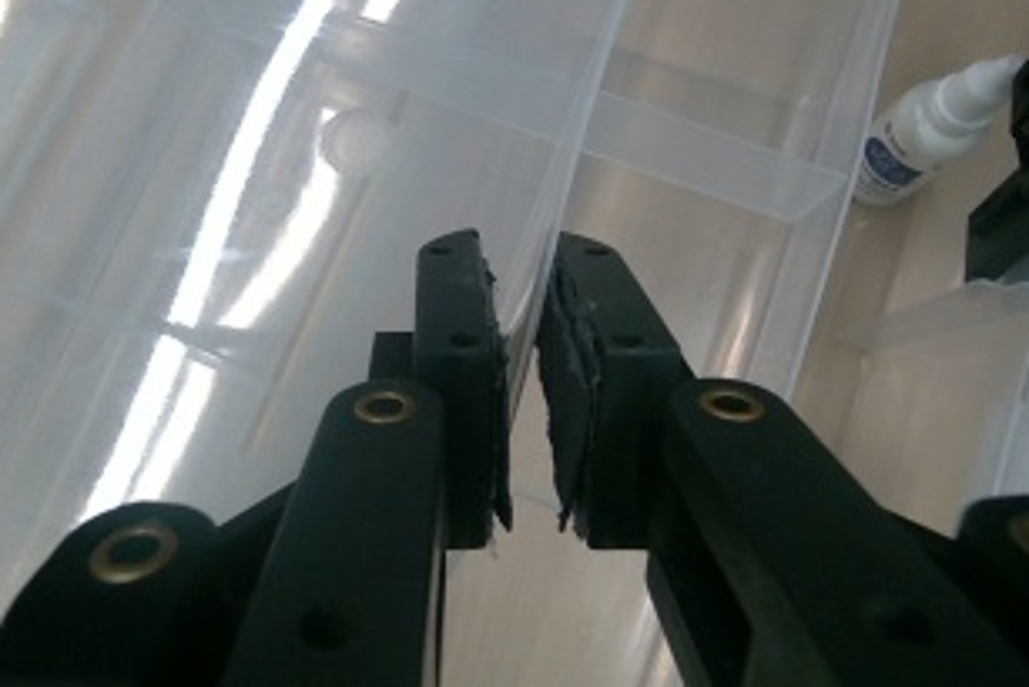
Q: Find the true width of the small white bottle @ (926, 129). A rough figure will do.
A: 27 mm
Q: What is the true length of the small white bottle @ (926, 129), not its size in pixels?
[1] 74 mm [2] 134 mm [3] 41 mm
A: 1
